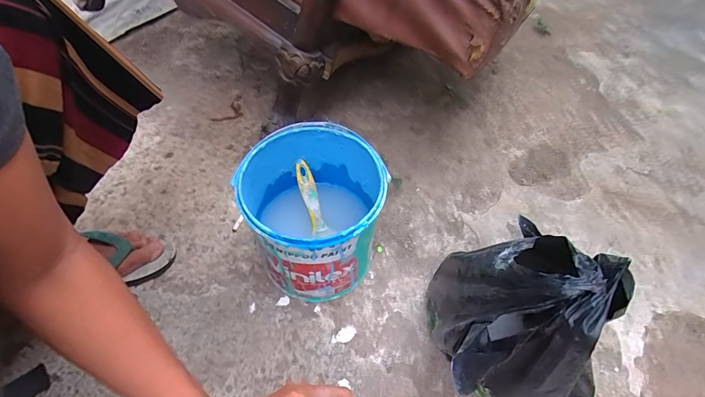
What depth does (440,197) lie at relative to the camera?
0.667 meters

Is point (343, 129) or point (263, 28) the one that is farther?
point (263, 28)

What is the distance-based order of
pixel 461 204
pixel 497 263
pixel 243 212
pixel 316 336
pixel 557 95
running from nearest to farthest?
pixel 497 263
pixel 243 212
pixel 316 336
pixel 461 204
pixel 557 95

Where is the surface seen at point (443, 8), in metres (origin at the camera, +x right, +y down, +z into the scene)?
(0.130, -0.272, 0.506)

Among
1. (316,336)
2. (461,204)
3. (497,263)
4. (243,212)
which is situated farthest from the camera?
(461,204)

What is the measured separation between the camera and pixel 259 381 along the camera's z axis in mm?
463

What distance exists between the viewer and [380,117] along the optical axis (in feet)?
2.616

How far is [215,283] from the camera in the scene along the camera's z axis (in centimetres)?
54.9

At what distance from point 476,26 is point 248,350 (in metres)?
0.550

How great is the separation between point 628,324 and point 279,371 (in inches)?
20.34

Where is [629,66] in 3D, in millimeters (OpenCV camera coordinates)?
(749, -357, 955)

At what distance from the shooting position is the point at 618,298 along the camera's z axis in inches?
10.42

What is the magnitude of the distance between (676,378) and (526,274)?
43.1 centimetres

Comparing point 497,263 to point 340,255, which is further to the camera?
point 340,255

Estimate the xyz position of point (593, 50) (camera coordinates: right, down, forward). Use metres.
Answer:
(0.683, -0.419, 1.000)

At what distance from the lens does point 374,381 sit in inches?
18.60

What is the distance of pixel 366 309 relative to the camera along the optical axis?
0.536 meters

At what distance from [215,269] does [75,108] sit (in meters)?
0.301

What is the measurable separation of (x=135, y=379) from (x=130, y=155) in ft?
1.750

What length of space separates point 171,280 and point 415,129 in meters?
0.562

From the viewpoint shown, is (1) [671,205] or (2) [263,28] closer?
(2) [263,28]

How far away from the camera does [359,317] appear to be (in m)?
0.529

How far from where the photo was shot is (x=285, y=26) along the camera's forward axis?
581 mm
